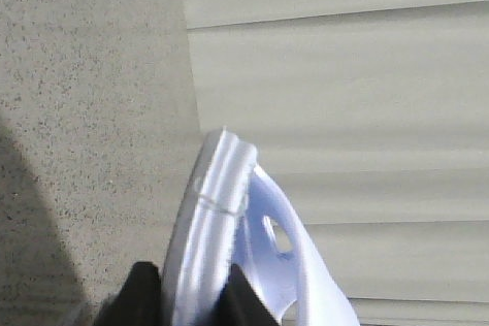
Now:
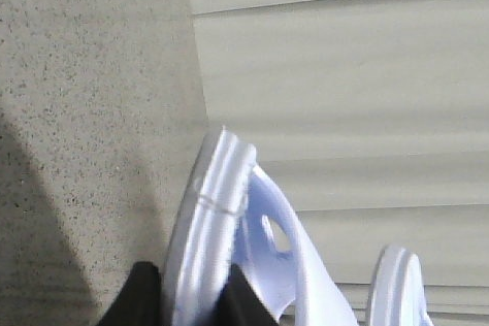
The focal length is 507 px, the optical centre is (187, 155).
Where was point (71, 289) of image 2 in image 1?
[62, 302]
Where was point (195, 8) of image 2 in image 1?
[190, 23]
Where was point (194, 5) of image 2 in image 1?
[189, 20]
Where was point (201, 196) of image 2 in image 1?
moved
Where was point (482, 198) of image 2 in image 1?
[472, 214]
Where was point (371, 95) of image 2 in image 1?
[363, 111]
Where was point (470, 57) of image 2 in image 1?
[461, 75]
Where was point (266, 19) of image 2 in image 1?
[260, 34]
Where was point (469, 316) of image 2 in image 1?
out of view
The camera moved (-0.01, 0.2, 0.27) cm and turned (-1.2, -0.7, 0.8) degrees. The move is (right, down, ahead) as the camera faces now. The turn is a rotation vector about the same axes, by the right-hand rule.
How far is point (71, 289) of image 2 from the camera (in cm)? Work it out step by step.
Same point in image 1: (62, 302)
Lens distortion: small
Corrected for the turn = (62, 302) rotated by (1.2, 0.7, -0.8) degrees = (71, 292)
Shift in y = 292 − 289 = 3 px, too small to triangulate
Depth by eye ≈ 30.7 cm
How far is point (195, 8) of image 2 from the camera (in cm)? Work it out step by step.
Same point in image 1: (190, 23)
Lens distortion: small
Corrected for the turn = (190, 23) rotated by (1.2, 0.7, -0.8) degrees = (194, 12)
Shift in y = 12 − 8 = 4 px, too small to triangulate
Depth by eye ≈ 63.8 cm
